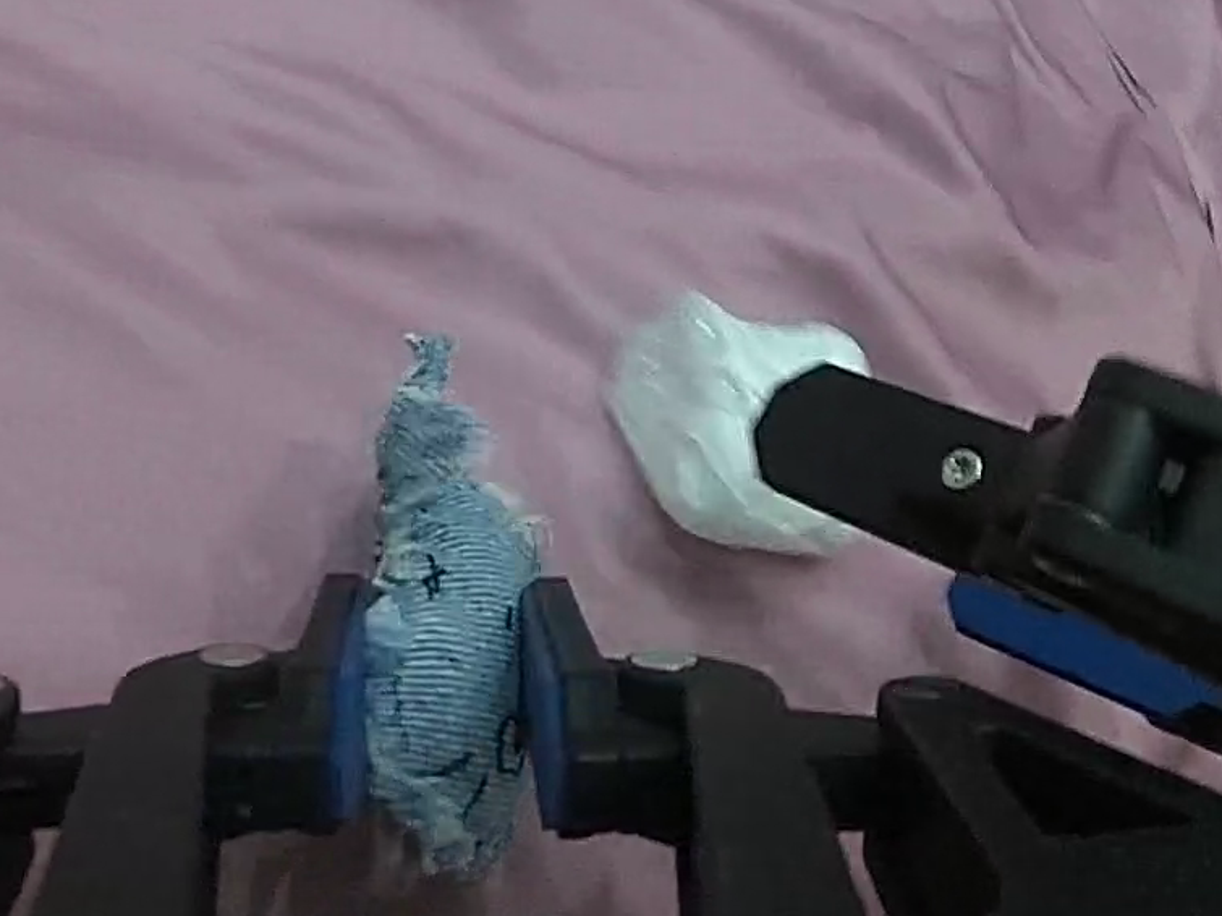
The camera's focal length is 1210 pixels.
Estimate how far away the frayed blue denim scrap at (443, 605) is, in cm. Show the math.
Physical size ≈ 1.7 cm
Edge pixels: (370, 600), (517, 611)
Apparent size = √((517 − 370)² + (611 − 600)²) = 147 px
Depth = focal length × physical size / apparent size = 1210 × 1.7 / 147 = 14.0 cm
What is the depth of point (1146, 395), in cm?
8.6
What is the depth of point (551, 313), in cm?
21.1
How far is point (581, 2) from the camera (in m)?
0.244
